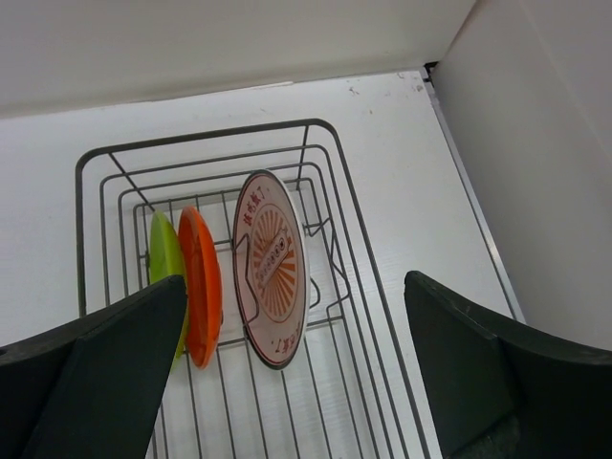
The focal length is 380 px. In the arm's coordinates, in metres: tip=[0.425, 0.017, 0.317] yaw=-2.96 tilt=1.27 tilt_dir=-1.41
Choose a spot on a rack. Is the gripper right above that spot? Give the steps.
Rack: at (342, 402)
Going straight down, the gripper lands at: (286, 338)
Gap right in the picture ≈ 0.062 m
Gap up in the picture ≈ -0.054 m
Picture right, in the arm's axes = (cos(yaw), sin(yaw)) = (cos(-2.96), sin(-2.96)) = (-0.984, -0.181)
Picture up, in the arm's axes = (-sin(yaw), cos(yaw)) = (0.181, -0.984)
Move = gap right × picture right + gap up × picture up = 0.062 × (-0.984, -0.181) + (-0.054) × (0.181, -0.984) = (-0.071, 0.042) m
Target = tip + move = (0.425, 0.017) + (-0.071, 0.042) = (0.354, 0.059) m
Distance to move = √((-0.071)² + 0.042²) = 0.082 m
Lined up (within 0.02 m)? 0.082 ≥ 0.02, so no
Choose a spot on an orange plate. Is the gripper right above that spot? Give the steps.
Orange plate: at (198, 252)
Going straight down, the gripper lands at: (286, 338)
Gap right in the picture ≈ -0.071 m
Gap up in the picture ≈ 0.060 m
Picture right, in the arm's axes = (cos(yaw), sin(yaw)) = (cos(-2.96), sin(-2.96)) = (-0.984, -0.181)
Picture up, in the arm's axes = (-sin(yaw), cos(yaw)) = (0.181, -0.984)
Move = gap right × picture right + gap up × picture up = -0.071 × (-0.984, -0.181) + 0.060 × (0.181, -0.984) = (0.081, -0.046) m
Target = tip + move = (0.425, 0.017) + (0.081, -0.046) = (0.506, -0.029) m
Distance to move = √(0.081² + (-0.046)²) = 0.093 m
Lined up (within 0.02 m)? 0.093 ≥ 0.02, so no
